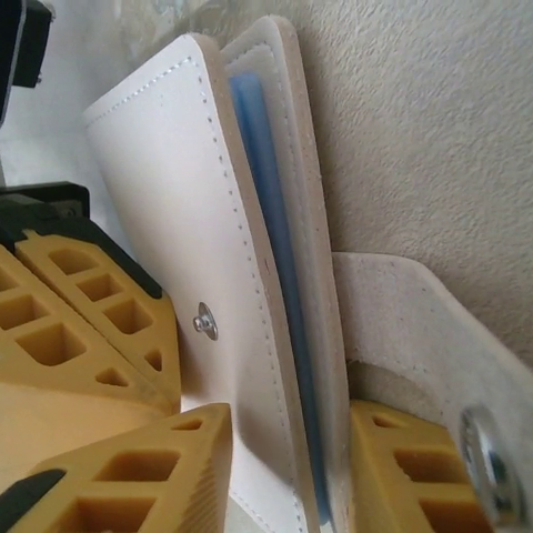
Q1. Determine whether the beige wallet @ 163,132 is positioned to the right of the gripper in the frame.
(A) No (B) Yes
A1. (A) No

